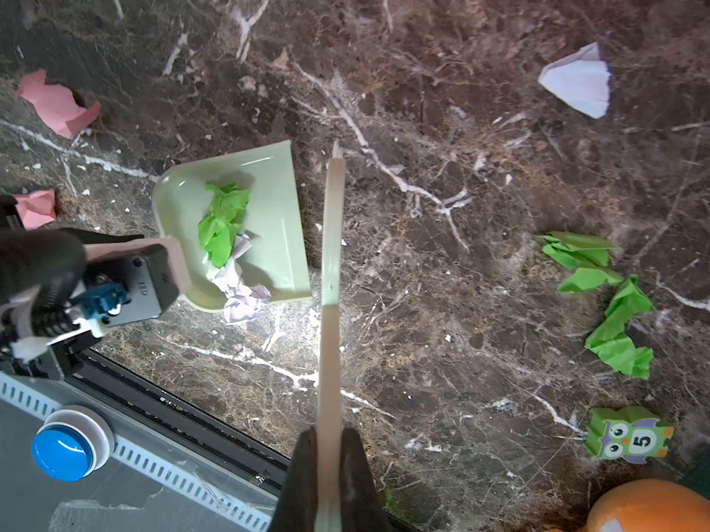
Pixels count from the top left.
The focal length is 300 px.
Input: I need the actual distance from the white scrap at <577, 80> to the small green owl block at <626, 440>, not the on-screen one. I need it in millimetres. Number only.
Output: 337
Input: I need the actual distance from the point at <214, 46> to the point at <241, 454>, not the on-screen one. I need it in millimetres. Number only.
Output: 420
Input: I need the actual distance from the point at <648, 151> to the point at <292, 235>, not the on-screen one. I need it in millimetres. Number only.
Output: 325
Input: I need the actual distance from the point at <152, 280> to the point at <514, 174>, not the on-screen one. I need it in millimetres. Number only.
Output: 304
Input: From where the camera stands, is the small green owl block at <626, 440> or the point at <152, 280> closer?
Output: point at <152, 280>
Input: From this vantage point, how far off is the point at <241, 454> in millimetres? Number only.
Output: 359
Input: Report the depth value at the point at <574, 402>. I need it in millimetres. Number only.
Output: 350
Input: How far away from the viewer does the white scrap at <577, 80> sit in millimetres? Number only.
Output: 273
